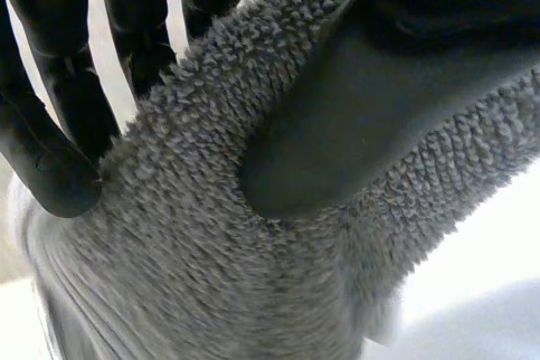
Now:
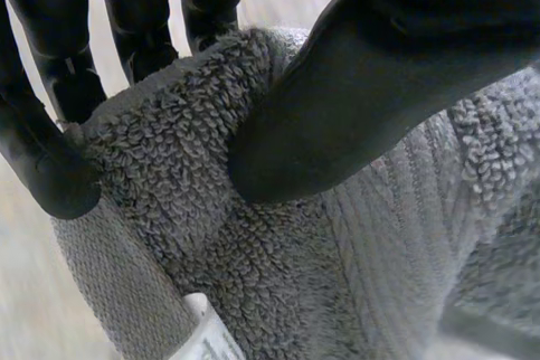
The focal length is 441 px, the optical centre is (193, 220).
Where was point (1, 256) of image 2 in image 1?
out of view
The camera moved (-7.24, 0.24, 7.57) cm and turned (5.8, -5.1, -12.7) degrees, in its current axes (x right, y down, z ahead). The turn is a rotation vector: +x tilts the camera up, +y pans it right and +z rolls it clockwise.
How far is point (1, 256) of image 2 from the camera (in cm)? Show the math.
Same point in image 1: out of view, so can't triangulate
Depth ~ 57.2 cm
